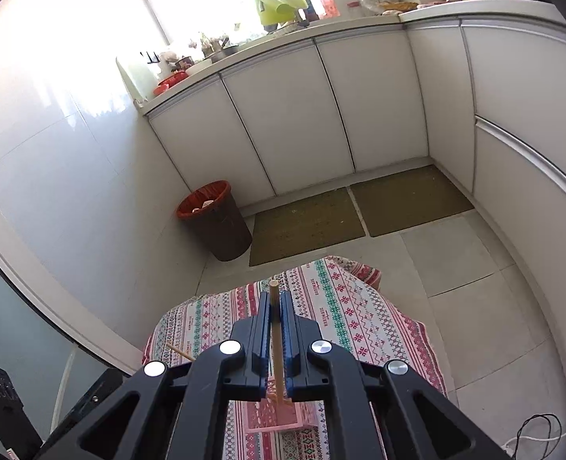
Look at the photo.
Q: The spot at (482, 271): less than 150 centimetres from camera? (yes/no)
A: yes
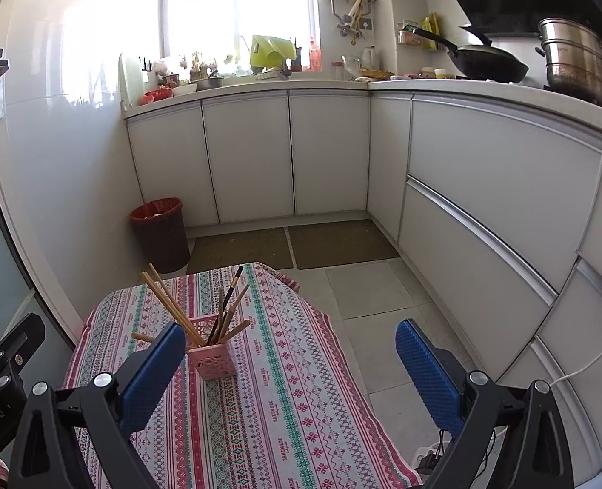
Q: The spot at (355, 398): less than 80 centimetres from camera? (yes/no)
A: yes
